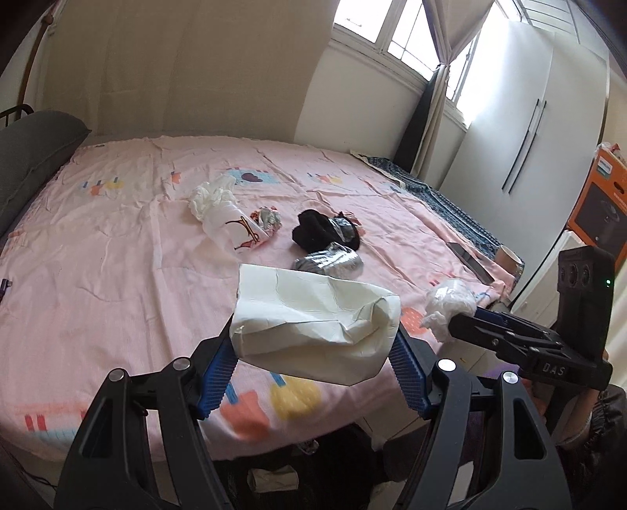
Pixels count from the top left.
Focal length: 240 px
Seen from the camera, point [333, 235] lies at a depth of 32.9 centimetres.
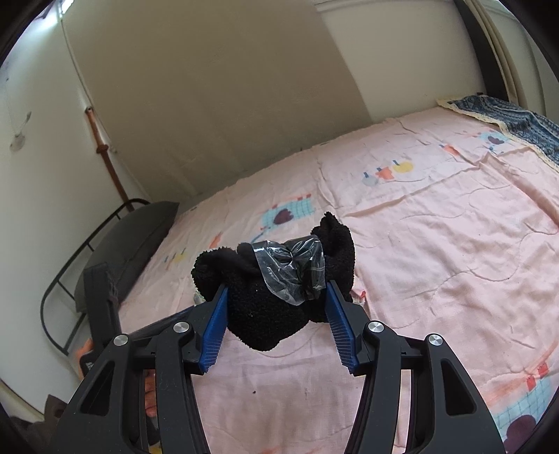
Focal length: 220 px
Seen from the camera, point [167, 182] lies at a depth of 102.7 centimetres.
